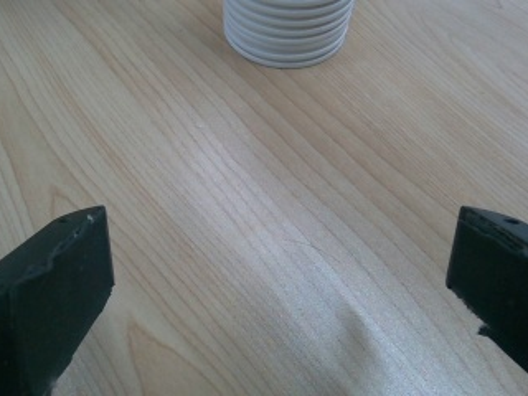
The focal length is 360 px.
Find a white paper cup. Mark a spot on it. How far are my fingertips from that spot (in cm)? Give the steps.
Where the fingertips would meet: pixel (274, 225), depth ≈ 11.2 cm
White paper cup: pixel (287, 33), depth ≈ 18.0 cm
Forward = object depth − fingertip depth = 18.0 − 11.2 = 6.8 cm
Right of the fingertips ≈ 1.2 cm
Down from the fingertips ≈ -9.2 cm
Straight-line distance = √(forward² + right² + down²) = √(6.8² + 1.2² + (-9.2)²) = 11.5 cm
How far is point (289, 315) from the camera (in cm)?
13.5
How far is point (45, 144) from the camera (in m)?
0.17
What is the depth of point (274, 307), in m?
0.14
